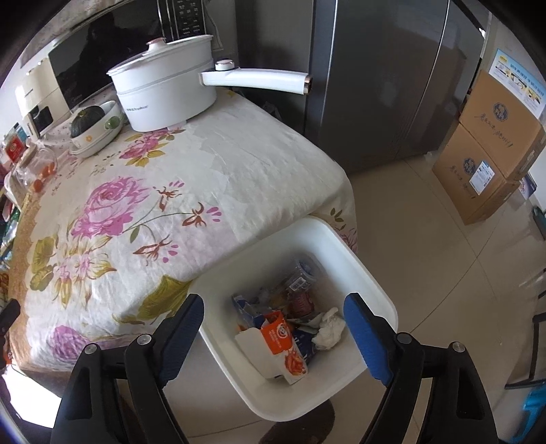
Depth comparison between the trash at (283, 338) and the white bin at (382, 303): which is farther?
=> trash
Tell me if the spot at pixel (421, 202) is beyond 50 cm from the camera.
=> Yes.
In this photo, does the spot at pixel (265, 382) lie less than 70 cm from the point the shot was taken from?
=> Yes.
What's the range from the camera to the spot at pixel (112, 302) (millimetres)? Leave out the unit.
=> 189
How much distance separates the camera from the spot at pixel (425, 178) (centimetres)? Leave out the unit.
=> 72.3
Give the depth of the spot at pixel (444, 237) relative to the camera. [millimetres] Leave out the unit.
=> 589
